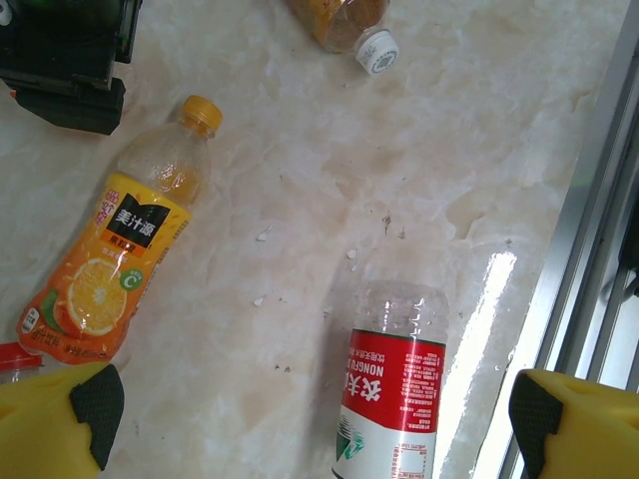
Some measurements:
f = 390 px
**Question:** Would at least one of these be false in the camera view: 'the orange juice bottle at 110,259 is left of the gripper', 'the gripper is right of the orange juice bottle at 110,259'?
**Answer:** no

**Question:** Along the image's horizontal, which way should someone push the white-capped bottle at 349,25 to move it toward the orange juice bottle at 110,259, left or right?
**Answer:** left

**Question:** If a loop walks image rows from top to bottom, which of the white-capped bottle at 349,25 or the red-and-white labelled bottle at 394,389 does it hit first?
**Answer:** the white-capped bottle

